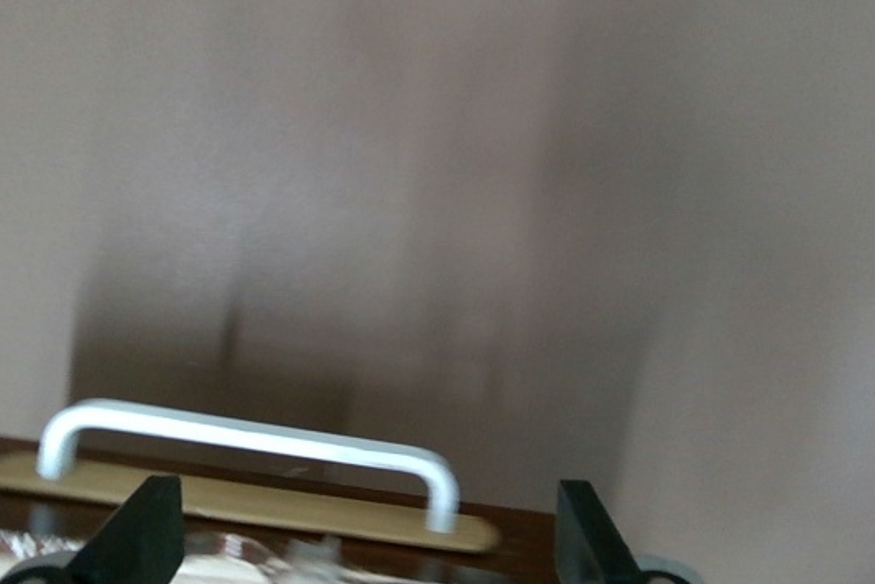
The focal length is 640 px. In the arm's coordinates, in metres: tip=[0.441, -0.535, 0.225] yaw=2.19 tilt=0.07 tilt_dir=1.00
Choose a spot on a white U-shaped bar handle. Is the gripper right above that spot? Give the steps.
White U-shaped bar handle: at (107, 415)
Going straight down, the gripper lands at: (385, 296)
Offset right in the image ≈ -0.112 m
Offset up in the image ≈ -0.016 m
Image right, in the arm's axes = (cos(yaw), sin(yaw)) = (cos(2.19), sin(2.19)) = (-0.580, 0.814)
Image up, in the arm's axes = (-sin(yaw), cos(yaw)) = (-0.814, -0.580)
Move = offset right · image right + offset up · image up = -0.112 · (-0.580, 0.814) + (-0.016) · (-0.814, -0.580) = (0.078, -0.082) m
Target = tip + move = (0.441, -0.535) + (0.078, -0.082) = (0.519, -0.617) m
Length of the move = √(0.078² + (-0.082)²) = 0.113 m
Lined up (within 0.02 m)? 0.113 ≥ 0.02, so no
